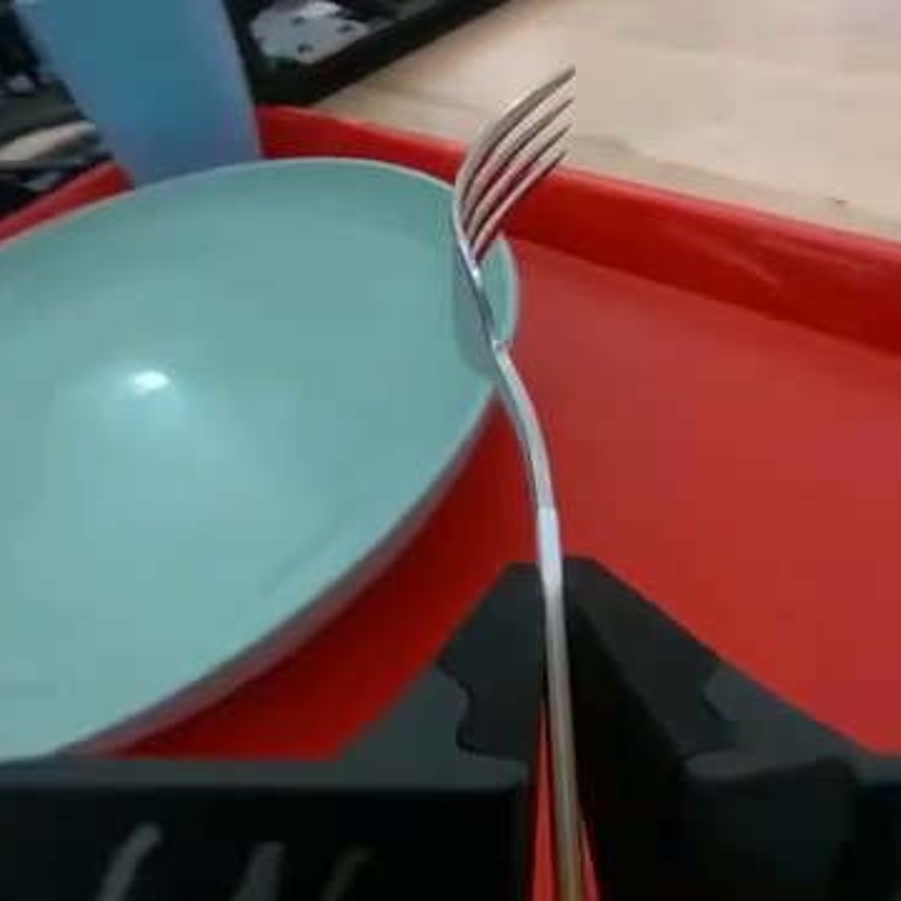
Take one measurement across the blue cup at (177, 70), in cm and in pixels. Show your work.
Physical size ≈ 6.9 cm
Edges: (72, 94), (240, 57)
Apparent size = √((240 - 72)² + (94 - 57)²) = 172 px
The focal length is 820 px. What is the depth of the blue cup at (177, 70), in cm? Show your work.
Distance = focal length · physical size / apparent size = 820 · 6.9 / 172 = 32.9 cm
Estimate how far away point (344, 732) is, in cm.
16.9
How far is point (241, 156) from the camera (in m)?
0.36
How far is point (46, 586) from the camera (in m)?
0.21
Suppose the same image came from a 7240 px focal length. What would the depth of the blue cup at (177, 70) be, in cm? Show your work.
Distance = focal length · physical size / apparent size = 7240 · 6.9 / 172 = 290.4 cm
